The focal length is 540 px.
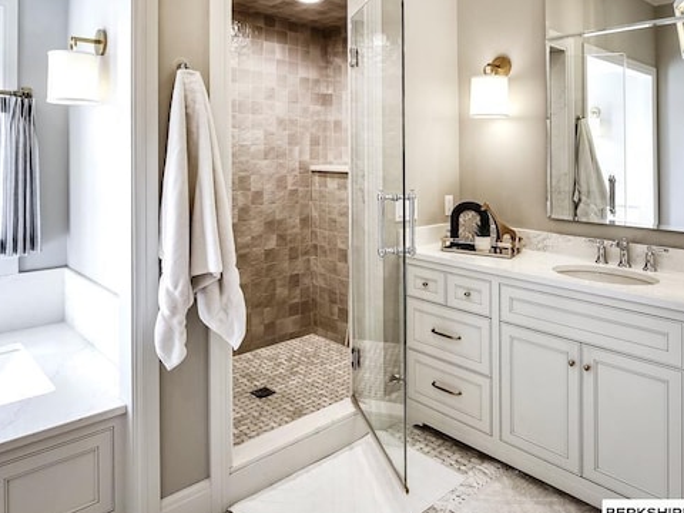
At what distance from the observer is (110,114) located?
7.68 feet

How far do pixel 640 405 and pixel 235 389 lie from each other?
7.17 ft

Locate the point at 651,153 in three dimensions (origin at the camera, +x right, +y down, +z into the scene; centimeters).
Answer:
(133, -45, 231)

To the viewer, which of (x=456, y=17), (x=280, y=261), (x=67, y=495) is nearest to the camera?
(x=67, y=495)

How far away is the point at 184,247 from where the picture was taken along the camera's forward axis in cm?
180

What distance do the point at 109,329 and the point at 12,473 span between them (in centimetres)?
84

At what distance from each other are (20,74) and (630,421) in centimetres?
315

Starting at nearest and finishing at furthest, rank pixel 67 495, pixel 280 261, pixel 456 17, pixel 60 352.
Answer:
pixel 67 495
pixel 60 352
pixel 456 17
pixel 280 261

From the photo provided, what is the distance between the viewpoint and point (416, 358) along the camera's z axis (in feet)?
9.00

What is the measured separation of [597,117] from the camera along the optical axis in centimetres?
247

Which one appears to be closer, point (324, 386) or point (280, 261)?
point (324, 386)

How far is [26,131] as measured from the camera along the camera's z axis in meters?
2.69

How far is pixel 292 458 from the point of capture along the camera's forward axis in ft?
7.81

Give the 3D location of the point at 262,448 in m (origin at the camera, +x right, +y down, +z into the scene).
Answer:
(-0.34, 0.82, 2.30)

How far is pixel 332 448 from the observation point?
255 centimetres

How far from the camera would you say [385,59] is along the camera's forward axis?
2.25 m

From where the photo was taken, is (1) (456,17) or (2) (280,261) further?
(2) (280,261)

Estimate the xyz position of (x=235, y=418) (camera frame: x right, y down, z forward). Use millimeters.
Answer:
(-562, 854, 2854)

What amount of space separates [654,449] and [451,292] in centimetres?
99

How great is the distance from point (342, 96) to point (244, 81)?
780 mm

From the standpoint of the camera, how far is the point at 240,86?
366 cm

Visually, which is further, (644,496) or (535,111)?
(535,111)

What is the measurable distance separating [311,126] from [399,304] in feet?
7.18
